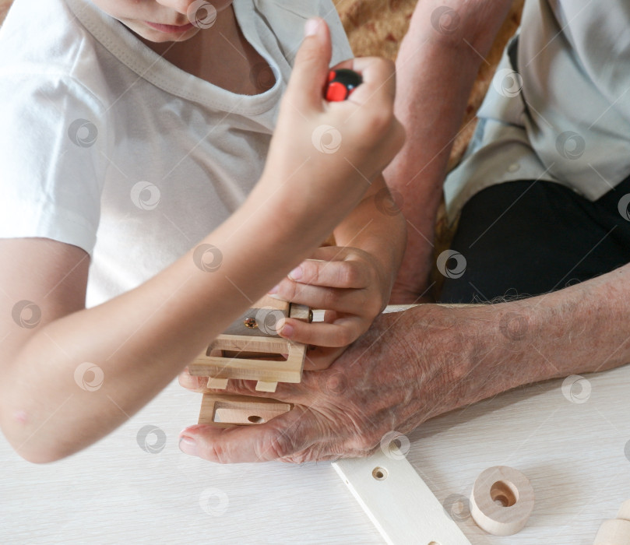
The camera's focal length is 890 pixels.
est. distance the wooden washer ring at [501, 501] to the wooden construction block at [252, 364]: 16.3 cm
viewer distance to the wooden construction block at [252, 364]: 43.4 cm
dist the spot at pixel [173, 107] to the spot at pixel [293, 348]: 14.4 cm
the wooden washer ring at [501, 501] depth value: 48.4 cm
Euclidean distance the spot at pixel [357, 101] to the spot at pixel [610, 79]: 44.2 cm
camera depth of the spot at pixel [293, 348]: 44.0 cm
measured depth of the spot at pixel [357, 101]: 30.9 cm
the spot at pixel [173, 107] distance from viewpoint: 47.0 cm
